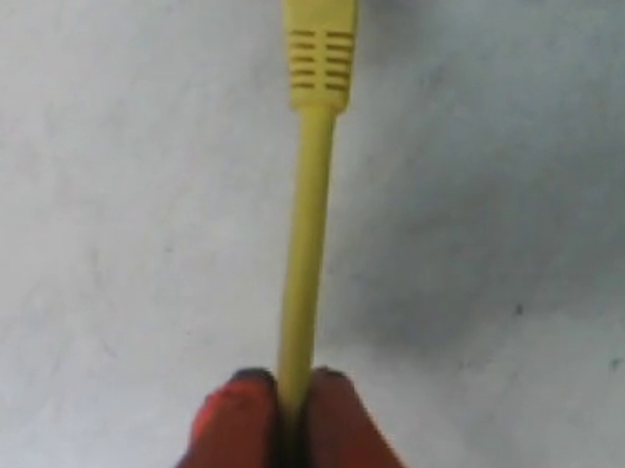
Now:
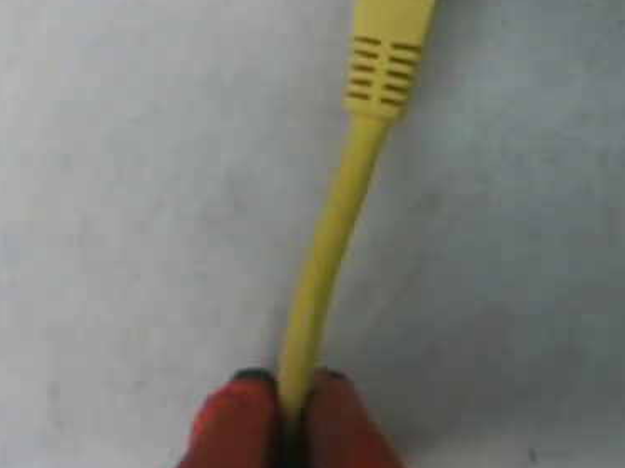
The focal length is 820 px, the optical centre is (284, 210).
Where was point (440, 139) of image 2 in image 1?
[444, 24]
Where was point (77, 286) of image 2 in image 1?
[114, 161]
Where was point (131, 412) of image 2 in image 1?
[164, 272]
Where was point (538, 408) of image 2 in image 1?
[529, 267]
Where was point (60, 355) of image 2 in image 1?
[100, 222]
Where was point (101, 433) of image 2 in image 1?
[137, 291]
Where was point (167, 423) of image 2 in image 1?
[197, 282]
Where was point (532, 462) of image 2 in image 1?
[522, 314]
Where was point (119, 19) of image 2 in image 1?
out of view
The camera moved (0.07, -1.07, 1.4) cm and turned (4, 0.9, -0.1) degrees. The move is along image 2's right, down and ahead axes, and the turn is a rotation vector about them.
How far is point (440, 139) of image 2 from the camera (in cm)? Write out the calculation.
In image 1: (444, 24)
Lens distortion: small
With the camera's turn undone = (444, 24) rotated by (-4, -0.9, 0.1) degrees = (429, 84)
Shift in y = 84 − 139 = -55 px
Pixels from centre = 84 − 210 = -126 px
Depth = (focal length × move down − pixels from centre × move ahead) / shift = (820 × (-1.07) − (-126) × 1.4) / (-55) = (-877.4 − (-176.4)) / (-55) = -701 / (-55) = 12.7 cm
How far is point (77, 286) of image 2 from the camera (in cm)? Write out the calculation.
In image 1: (114, 161)
Lens distortion: small
With the camera's turn undone = (114, 161) rotated by (-4, -0.9, 0.1) degrees = (101, 218)
Shift in y = 218 − 286 = -68 px
Pixels from centre = 218 − 210 = 8 px
Depth = (focal length × move down − pixels from centre × move ahead) / shift = (820 × (-1.07) − 8 × 1.4) / (-68) = (-877.4 − 11.2) / (-68) = -888.6 / (-68) = 13.1 cm
